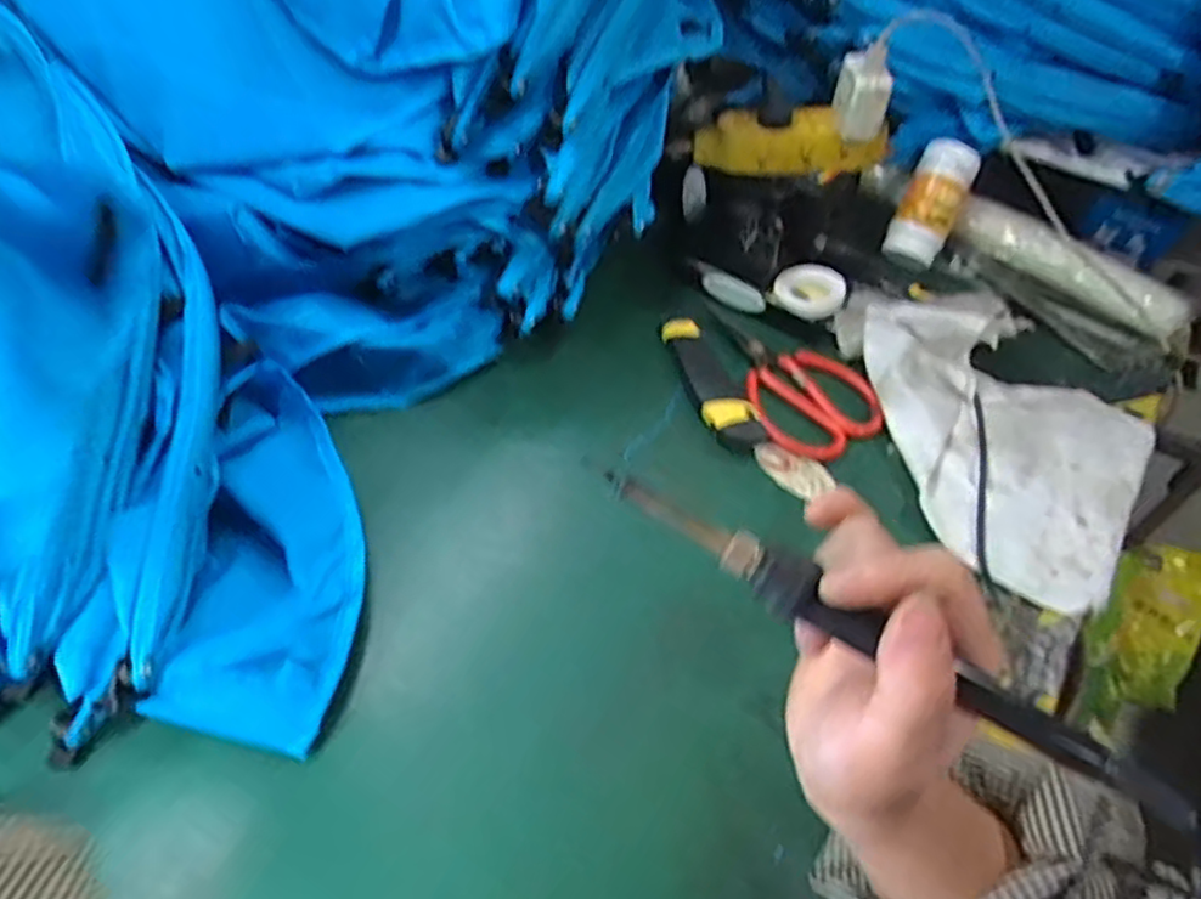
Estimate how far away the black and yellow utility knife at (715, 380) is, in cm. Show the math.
Edges: (675, 317), (748, 452)
Physical size parallel to the image plane ≈ 12.5 cm
Size in pixels = √((748 - 675)² + (452 - 317)²) = 153 px
Focal length ≈ 820 px
Distance from the camera = focal length × physical size / size in pixels = 820 × 12.5 / 153 = 67.0 cm
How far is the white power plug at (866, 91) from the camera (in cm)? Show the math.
Edges: (876, 41), (850, 142)
Physical size parallel to the image plane ≈ 8.6 cm
Size in pixels = √((876 - 850)² + (142 - 41)²) = 104 px
Distance from the camera = focal length × physical size / size in pixels = 820 × 8.6 / 104 = 67.8 cm
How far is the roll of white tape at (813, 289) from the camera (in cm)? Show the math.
Edges: (769, 293), (847, 293)
Physical size parallel to the image plane ≈ 6.9 cm
Size in pixels = 847 - 769 = 78 px
Distance from the camera = focal length × physical size / size in pixels = 820 × 6.9 / 78 = 72.5 cm
